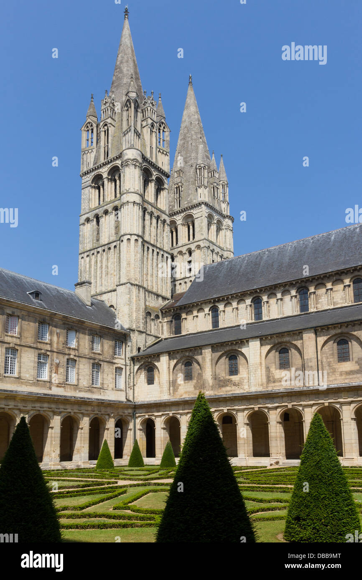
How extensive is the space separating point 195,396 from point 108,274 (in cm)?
1850

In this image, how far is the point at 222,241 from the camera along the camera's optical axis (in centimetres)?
7762

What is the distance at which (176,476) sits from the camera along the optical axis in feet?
31.9

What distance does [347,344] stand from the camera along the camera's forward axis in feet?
123

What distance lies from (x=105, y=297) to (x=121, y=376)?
31.9 feet

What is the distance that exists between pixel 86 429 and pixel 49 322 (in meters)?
9.10

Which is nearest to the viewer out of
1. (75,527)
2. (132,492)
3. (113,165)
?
(75,527)

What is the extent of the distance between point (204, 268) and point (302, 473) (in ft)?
156

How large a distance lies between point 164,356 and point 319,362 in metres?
14.9

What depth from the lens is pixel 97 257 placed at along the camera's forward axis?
190ft

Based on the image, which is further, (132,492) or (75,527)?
(132,492)

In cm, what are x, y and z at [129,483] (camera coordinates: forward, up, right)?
(2550, -945, -250)

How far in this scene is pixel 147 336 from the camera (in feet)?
175

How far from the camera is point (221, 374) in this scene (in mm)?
43438

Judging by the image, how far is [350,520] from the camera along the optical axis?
1059cm

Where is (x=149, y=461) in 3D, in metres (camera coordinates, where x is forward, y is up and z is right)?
(45.34, -14.88, -2.77)

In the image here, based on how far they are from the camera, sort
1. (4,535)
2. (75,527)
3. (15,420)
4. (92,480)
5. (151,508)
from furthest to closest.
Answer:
1. (15,420)
2. (92,480)
3. (151,508)
4. (75,527)
5. (4,535)

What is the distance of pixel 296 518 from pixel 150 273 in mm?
46142

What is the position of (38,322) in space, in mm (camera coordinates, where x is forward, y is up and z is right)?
(41062, -2577, -11178)

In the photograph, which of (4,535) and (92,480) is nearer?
(4,535)

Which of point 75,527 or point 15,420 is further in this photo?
point 15,420

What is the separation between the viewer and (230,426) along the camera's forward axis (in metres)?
44.2

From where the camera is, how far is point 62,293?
4784 cm
